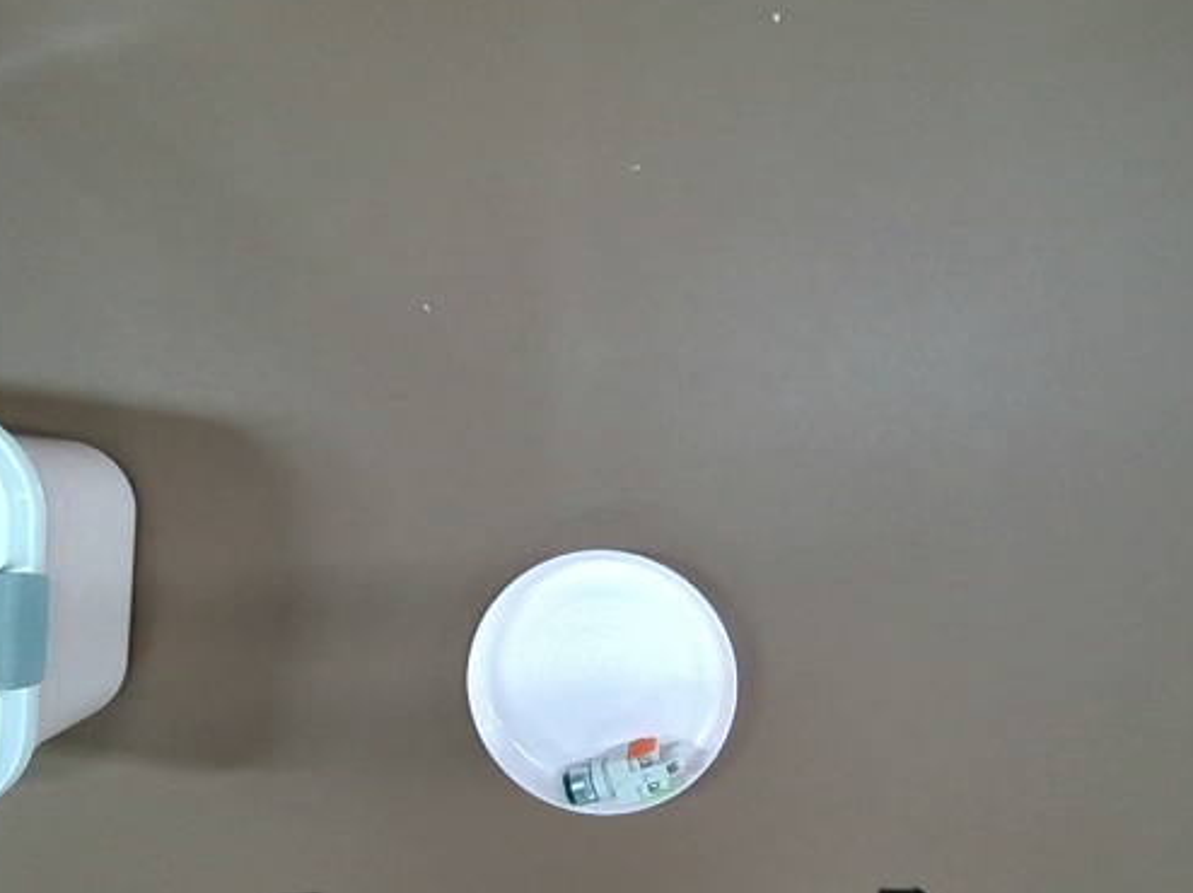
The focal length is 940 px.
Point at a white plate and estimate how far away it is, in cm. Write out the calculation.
Position in the image: (597, 650)
Opposite edges: (469, 681), (735, 681)
Apparent span = 735 - 469 = 266 px
Actual span ≈ 18.3 cm
Depth = focal length · actual span / apparent span = 940 · 18.3 / 266 = 64.7 cm
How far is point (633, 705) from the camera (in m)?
0.65
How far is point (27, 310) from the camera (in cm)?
64.6
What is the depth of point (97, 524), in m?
0.60
